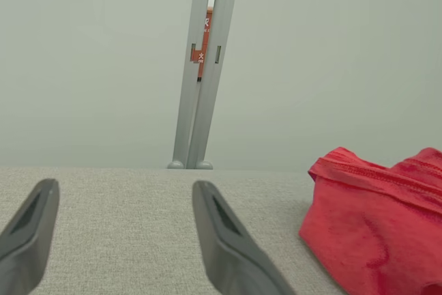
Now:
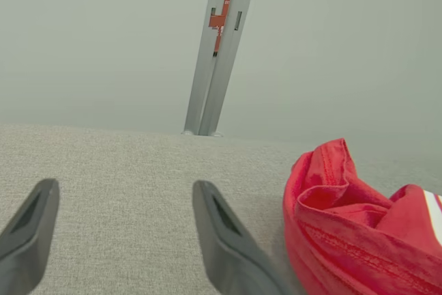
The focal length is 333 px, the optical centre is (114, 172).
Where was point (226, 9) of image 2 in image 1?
[206, 40]
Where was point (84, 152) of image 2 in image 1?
[71, 195]
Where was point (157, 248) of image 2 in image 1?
out of view
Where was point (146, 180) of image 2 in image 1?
[133, 222]
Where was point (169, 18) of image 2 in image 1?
[151, 54]
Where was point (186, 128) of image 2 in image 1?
[174, 158]
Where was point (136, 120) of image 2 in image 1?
[125, 153]
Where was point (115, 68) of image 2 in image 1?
[101, 104]
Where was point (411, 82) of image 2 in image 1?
[390, 103]
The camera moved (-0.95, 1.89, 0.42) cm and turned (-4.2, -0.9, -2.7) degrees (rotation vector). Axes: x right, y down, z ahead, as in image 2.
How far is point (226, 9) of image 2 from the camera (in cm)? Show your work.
In image 1: (206, 40)
Lens distortion: small
Corrected for the turn = (206, 40) rotated by (4.2, 0.9, 2.7) degrees = (222, 15)
Disparity in y = 15 - 9 = 6 px, too small to triangulate
Depth by eye ~ 64.1 cm
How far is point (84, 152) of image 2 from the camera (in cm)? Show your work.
In image 1: (71, 195)
Lens distortion: small
Corrected for the turn = (71, 195) rotated by (4.2, 0.9, 2.7) degrees = (76, 169)
Disparity in y = 169 - 152 = 17 px
Pixels from centre = 169 - 172 = -3 px
Depth = (focal length * move down - pixels from centre * move ahead) / disparity = (333 * 1.89 - (-3) * 0.42) / 17 = (629.37 - (-1.26)) / 17 = 630.63 / 17 = 37.1 cm
